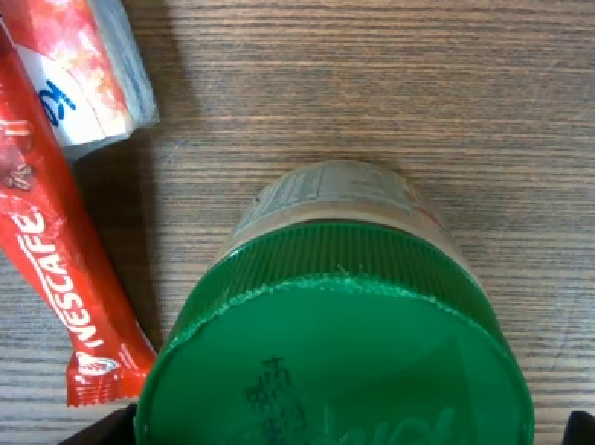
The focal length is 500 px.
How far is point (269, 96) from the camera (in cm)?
14.0
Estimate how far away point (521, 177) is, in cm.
14.8
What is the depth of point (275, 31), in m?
0.133
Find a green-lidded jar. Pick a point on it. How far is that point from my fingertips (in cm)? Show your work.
Where the fingertips would meet: pixel (351, 435), depth ≈ 9.5 cm
Green-lidded jar: pixel (334, 415), depth ≈ 7.8 cm
Forward = object depth - fingertip depth = 7.8 - 9.5 = -1.7 cm
Right of the fingertips ≈ -0.3 cm
Down from the fingertips ≈ -0.9 cm
Straight-line distance = sqrt(forward^2 + right^2 + down^2) = sqrt((-1.7)^2 + (-0.3)^2 + (-0.9)^2) = 1.9 cm
